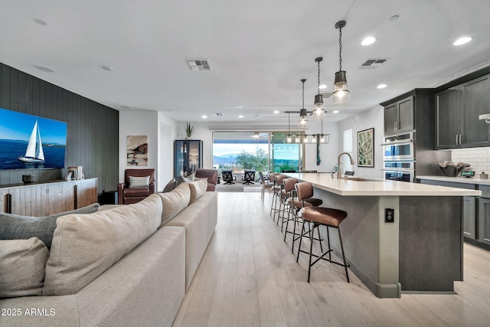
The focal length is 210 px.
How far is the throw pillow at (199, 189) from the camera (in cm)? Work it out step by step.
Edge pixels: (192, 181), (192, 203)
Actual size ≈ 29.7 cm
Size in pixels = 203 − 181 = 22 px
Distance = focal length × actual size ÷ size in pixels = 210 × 29.7 ÷ 22 = 283.5 cm
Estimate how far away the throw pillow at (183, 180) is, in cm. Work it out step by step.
Edge pixels: (175, 185), (191, 179)
Actual size ≈ 24.5 cm
Size in pixels = √((191 − 175)² + (185 − 179)²) = 17 px
Distance = focal length × actual size ÷ size in pixels = 210 × 24.5 ÷ 17 = 302.6 cm
